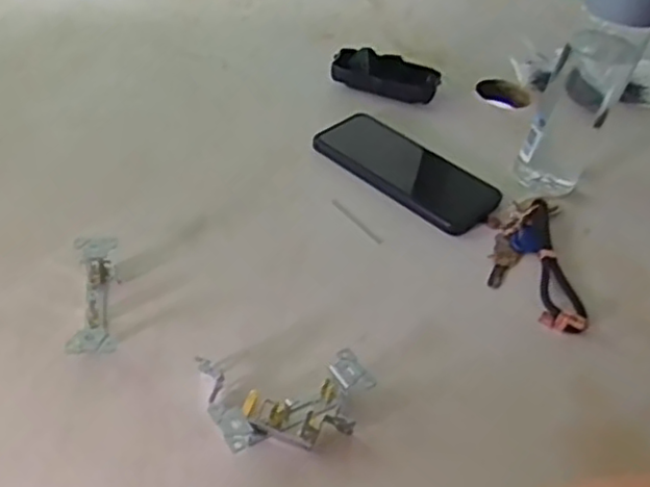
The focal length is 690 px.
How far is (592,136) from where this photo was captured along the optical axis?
800 mm

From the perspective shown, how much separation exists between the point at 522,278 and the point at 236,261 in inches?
9.03

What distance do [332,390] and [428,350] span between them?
94mm

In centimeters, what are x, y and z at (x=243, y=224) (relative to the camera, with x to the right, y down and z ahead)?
(-6.8, -1.6, 56.4)

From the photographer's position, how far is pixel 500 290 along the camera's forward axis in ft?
1.88

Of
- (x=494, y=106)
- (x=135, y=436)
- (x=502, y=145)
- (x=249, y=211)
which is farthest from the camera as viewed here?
(x=494, y=106)

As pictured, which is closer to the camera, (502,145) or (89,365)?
(89,365)

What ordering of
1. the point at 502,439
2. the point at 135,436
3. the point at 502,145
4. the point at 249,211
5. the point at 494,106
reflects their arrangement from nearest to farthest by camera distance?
the point at 135,436, the point at 502,439, the point at 249,211, the point at 502,145, the point at 494,106

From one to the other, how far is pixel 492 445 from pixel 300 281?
17.6 centimetres

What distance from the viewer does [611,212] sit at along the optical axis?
2.050 feet

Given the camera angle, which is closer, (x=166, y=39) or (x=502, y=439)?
(x=502, y=439)

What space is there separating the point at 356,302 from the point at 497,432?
0.430ft

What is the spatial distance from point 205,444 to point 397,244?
239mm

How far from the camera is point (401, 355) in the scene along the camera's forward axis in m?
0.50

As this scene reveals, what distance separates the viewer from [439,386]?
48.6 cm

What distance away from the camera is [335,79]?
2.494 feet

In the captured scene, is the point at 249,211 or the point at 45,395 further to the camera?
the point at 249,211

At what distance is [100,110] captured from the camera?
2.192 feet

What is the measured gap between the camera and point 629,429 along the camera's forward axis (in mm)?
486

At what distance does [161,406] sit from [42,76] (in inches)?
17.08

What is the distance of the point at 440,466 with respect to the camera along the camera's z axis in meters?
0.43

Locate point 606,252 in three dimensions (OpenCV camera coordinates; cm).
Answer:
(23.2, 0.7, 61.8)

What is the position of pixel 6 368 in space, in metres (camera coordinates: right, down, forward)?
(-0.208, 0.083, 0.431)
